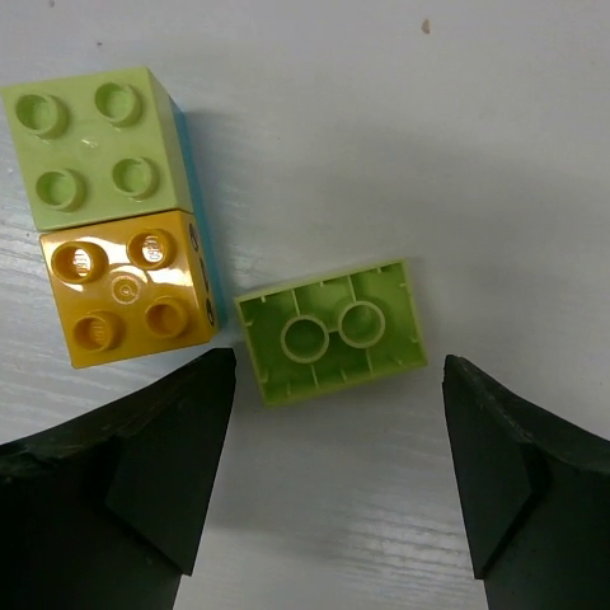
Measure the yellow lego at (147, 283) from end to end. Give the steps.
Real span: about 3.3 cm
Edge pixels: (57, 302), (205, 271)
Span in the image = sqrt((205 - 57)^2 + (302 - 271)^2) = 151 px
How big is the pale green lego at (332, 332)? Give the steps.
Real span: about 4.9 cm
Edge pixels: (250, 352), (416, 313)
Span in the image = sqrt((416 - 250)^2 + (352 - 313)^2) = 171 px
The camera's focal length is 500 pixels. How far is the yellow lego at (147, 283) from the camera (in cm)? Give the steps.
Depth = focal length * real span / span in the image = 500 * 3.3 / 151 = 10.9 cm
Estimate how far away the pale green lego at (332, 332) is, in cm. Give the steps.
Depth = focal length * real span / span in the image = 500 * 4.9 / 171 = 14.3 cm
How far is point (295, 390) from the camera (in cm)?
14.4
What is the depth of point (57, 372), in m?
0.15
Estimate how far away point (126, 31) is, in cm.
14.3
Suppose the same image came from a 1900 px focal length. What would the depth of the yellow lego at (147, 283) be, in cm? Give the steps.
Depth = focal length * real span / span in the image = 1900 * 3.3 / 151 = 41.5 cm
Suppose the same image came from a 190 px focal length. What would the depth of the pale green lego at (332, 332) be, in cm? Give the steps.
Depth = focal length * real span / span in the image = 190 * 4.9 / 171 = 5.4 cm
